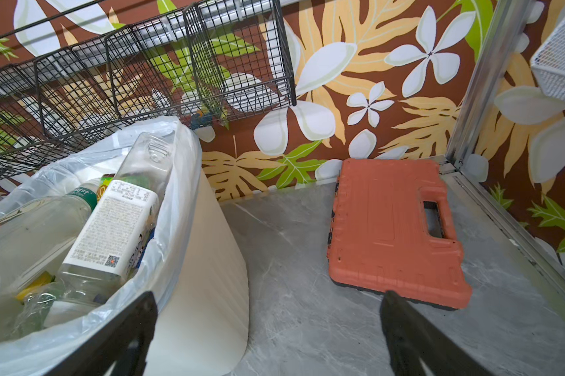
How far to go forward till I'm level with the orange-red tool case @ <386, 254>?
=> 0.206 meters
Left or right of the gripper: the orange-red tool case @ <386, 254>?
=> right
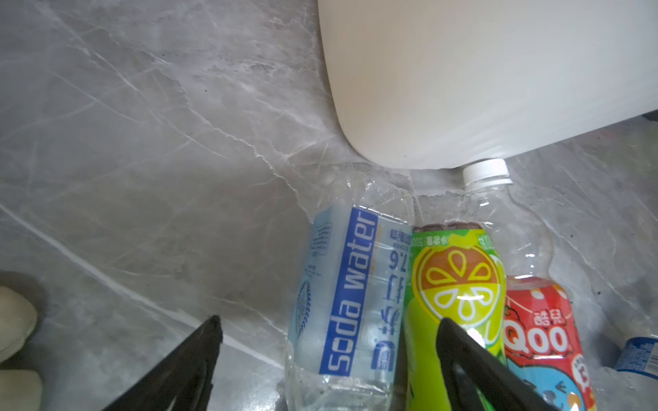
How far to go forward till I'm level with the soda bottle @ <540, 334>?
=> 0.031 meters
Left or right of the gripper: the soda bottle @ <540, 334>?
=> right
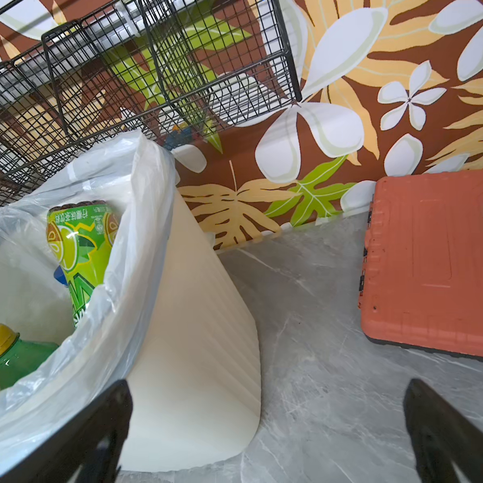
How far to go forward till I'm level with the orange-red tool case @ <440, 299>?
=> 0.194 meters
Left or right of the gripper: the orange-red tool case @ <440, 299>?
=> right
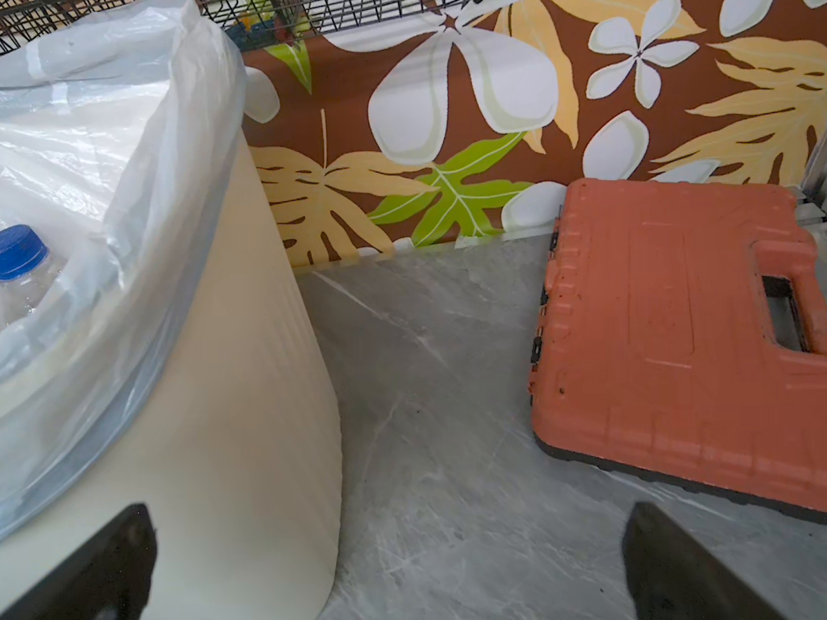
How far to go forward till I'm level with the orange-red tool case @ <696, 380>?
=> 0.186 meters
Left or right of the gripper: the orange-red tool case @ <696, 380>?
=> right
